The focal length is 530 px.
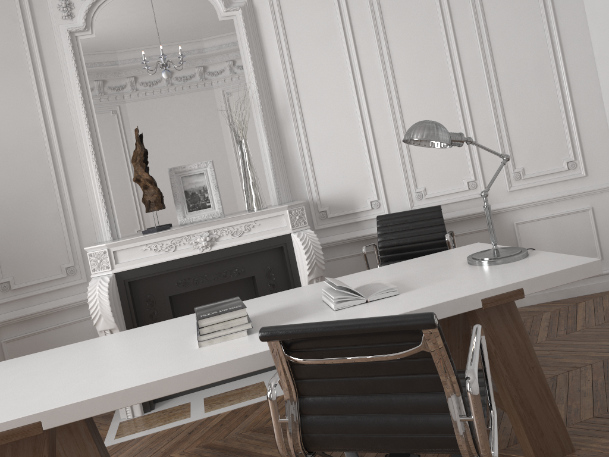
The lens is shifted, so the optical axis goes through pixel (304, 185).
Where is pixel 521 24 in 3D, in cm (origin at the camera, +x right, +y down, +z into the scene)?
(165, -123, 400)

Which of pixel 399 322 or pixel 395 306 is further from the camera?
pixel 395 306

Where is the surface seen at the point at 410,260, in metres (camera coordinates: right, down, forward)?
(0.57, 0.40, 2.82)

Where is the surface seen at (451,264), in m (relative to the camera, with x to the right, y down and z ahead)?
(0.71, 0.38, 2.52)

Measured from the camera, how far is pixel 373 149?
4.07m

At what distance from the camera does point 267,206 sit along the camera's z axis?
404 centimetres

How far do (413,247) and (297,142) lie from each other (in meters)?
1.19

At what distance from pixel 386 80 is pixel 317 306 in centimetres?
232

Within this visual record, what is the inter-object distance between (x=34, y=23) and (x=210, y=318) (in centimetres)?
288

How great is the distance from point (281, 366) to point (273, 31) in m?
3.16

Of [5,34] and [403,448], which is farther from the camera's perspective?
[5,34]

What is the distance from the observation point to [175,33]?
155 inches

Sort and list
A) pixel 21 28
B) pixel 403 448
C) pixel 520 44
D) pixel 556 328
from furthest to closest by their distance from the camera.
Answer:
pixel 520 44 → pixel 21 28 → pixel 556 328 → pixel 403 448

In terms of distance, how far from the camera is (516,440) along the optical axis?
7.47 ft

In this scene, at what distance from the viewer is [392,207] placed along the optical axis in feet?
13.4

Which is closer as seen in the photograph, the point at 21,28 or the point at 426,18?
the point at 21,28

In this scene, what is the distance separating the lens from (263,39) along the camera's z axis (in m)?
4.11

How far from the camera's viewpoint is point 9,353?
350 centimetres

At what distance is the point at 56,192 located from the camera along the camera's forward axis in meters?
3.71

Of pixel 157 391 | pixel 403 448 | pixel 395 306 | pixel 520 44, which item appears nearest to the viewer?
pixel 403 448

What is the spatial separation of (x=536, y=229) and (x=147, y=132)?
302cm

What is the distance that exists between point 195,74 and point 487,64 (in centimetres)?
222

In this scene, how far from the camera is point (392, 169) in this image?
408 centimetres
